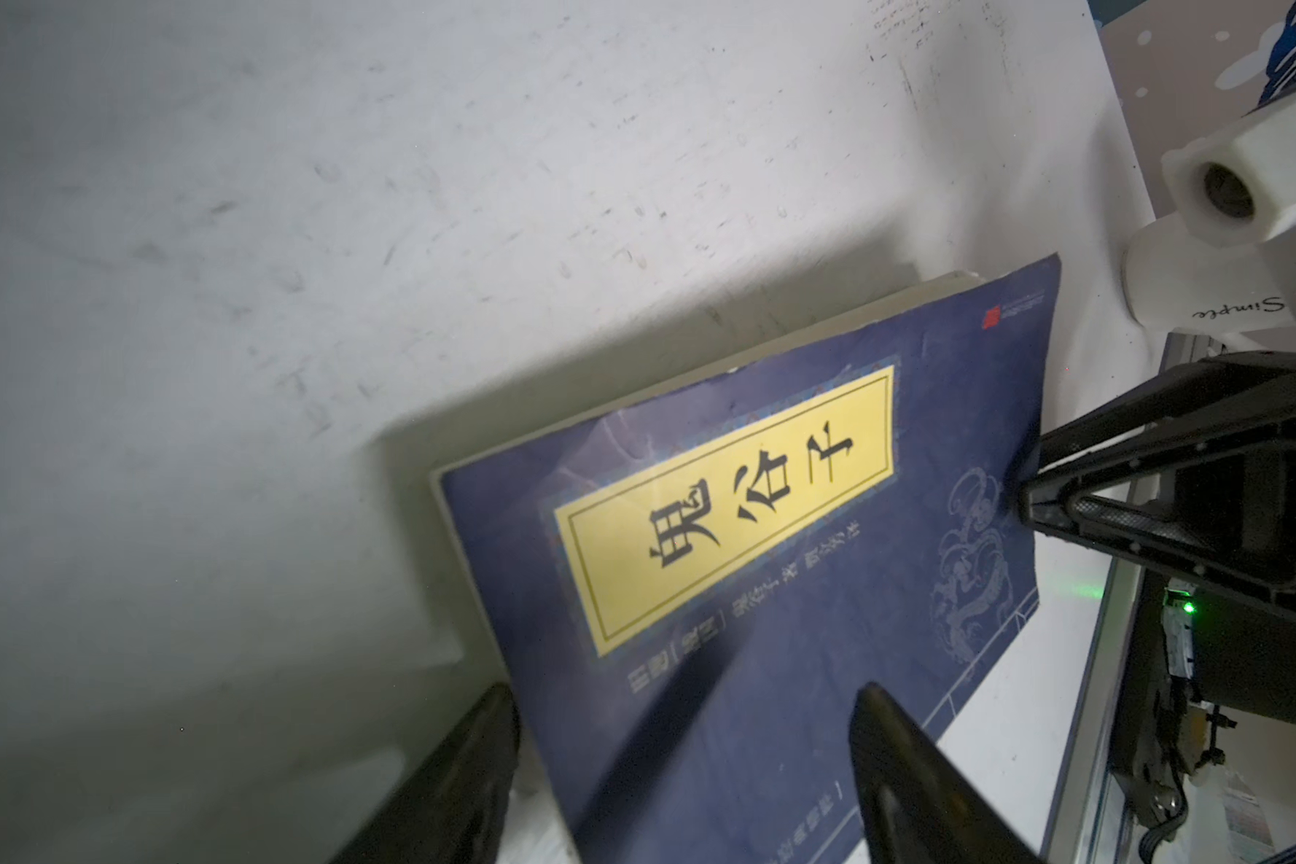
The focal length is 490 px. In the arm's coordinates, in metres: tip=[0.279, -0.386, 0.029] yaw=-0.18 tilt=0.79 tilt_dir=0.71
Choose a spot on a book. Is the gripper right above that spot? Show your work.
Book: pixel (749, 542)
Where the gripper would land: (669, 706)
Error right in the image ≈ 0.017 m
Error up in the image ≈ 0.029 m
Image right, in the arm's axes = (cos(yaw), sin(yaw)) = (cos(-0.18), sin(-0.18)) = (0.984, -0.179)
Image up, in the arm's axes = (-sin(yaw), cos(yaw)) = (0.179, 0.984)
Move = error right * image right + error up * image up = 0.017 * (0.984, -0.179) + 0.029 * (0.179, 0.984) = (0.022, 0.025) m
New position = tip + move = (0.279, -0.386) + (0.022, 0.025) = (0.301, -0.361) m
Length of the move = sqrt(0.022^2 + 0.025^2) = 0.033 m
Lined up (within 0.02 m)? 0.033 >= 0.02, so no
